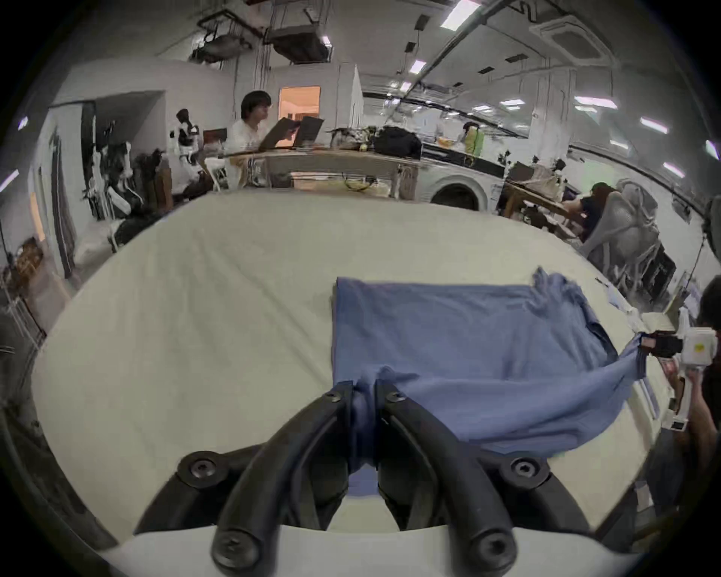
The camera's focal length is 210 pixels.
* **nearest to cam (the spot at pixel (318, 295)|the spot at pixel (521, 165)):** spot at pixel (318, 295)
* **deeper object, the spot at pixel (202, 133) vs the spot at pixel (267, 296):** spot at pixel (202, 133)
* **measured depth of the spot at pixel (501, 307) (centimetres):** 32.5
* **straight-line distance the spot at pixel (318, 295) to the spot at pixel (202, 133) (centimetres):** 525.8
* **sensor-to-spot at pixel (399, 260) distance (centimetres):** 42.8
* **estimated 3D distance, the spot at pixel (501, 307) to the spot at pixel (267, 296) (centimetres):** 39.0
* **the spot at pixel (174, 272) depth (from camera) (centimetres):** 31.9
